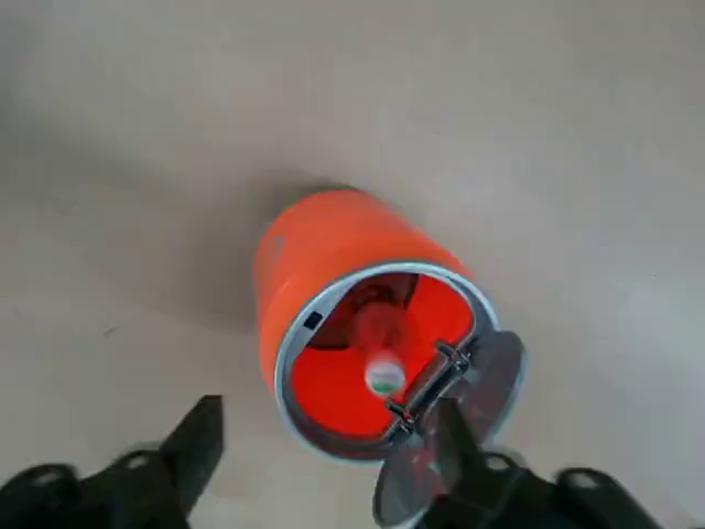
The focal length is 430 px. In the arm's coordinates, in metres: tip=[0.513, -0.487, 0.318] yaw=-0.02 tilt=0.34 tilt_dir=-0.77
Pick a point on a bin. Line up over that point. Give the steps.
Bin: pixel (331, 277)
Where the gripper would land: (290, 271)
Error right in the picture ≈ 0.022 m
Error up in the picture ≈ 0.006 m
Picture right, in the arm's axes = (cos(yaw), sin(yaw)) = (cos(-0.02), sin(-0.02)) = (1.000, -0.020)
Picture up, in the arm's axes = (-sin(yaw), cos(yaw)) = (0.020, 1.000)
Move = error right · picture right + error up · picture up = 0.022 · (1.000, -0.020) + 0.006 · (0.020, 1.000) = (0.022, 0.006) m
New position = tip + move = (0.513, -0.487) + (0.022, 0.006) = (0.535, -0.481) m
Length of the move = √(0.022² + 0.006²) = 0.023 m
Lined up already (within 0.02 m)? 0.023 ≥ 0.02, so no
